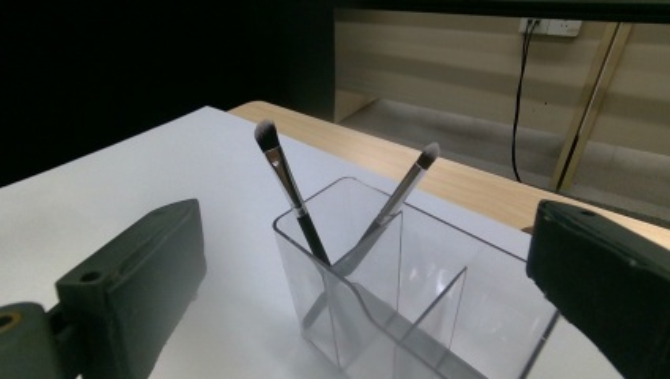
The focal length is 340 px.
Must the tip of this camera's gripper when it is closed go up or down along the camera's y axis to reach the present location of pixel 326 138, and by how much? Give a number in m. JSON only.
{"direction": "up", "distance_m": 0.082}

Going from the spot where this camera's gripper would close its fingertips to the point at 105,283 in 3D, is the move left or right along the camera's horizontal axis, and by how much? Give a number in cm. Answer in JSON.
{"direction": "left", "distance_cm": 4.6}

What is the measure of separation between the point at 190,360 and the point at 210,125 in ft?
1.268

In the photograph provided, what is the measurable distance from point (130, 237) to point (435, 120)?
1.954m

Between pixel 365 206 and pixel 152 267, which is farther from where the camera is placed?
pixel 365 206

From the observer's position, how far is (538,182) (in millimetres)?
1449

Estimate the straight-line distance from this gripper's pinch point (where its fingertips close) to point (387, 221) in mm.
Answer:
78

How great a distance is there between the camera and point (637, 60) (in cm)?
102.0

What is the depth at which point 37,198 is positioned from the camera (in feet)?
1.337

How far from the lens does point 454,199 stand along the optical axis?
37.4 cm

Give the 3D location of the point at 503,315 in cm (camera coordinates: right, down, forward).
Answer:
(8.4, 6.3, 16.9)

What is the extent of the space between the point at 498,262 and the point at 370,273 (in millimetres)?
73

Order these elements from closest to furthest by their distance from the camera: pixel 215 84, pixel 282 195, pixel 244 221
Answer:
pixel 244 221 → pixel 282 195 → pixel 215 84

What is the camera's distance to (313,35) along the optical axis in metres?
1.202

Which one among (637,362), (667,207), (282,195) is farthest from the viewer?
(667,207)

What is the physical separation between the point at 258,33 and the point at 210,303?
0.945 metres

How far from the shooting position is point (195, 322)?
0.252 metres

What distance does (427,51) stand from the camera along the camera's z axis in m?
1.401

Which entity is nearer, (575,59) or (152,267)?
(152,267)

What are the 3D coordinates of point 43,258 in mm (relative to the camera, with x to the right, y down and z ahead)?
(-275, 66, 322)

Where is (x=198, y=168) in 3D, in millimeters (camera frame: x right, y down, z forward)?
(-173, -26, 435)

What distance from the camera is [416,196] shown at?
1.152ft

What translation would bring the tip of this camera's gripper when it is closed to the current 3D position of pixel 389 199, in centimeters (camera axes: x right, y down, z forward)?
(2.1, 0.0, 7.5)

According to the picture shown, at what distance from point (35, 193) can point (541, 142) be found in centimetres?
163.6

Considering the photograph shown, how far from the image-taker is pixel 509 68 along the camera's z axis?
1239 millimetres

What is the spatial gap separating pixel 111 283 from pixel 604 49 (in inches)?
54.75

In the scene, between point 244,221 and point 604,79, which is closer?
point 244,221
